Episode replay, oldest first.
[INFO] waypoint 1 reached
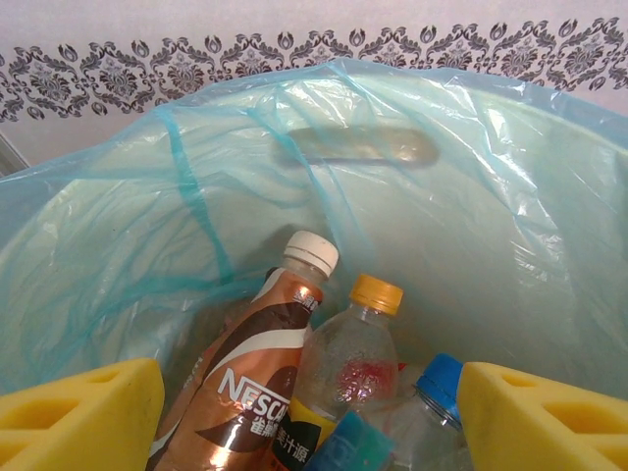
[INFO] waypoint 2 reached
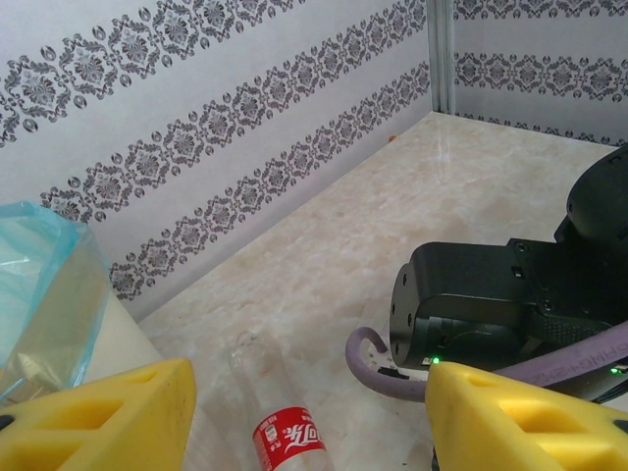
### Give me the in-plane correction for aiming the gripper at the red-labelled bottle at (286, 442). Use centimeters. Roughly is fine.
The offset is 2 centimeters to the left and 24 centimeters down.

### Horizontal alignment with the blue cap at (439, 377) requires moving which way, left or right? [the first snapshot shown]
My answer: right.

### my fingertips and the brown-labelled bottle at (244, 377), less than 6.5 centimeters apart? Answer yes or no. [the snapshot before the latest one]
No.

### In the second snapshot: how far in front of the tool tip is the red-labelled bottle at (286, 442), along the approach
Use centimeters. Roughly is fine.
16 centimeters.

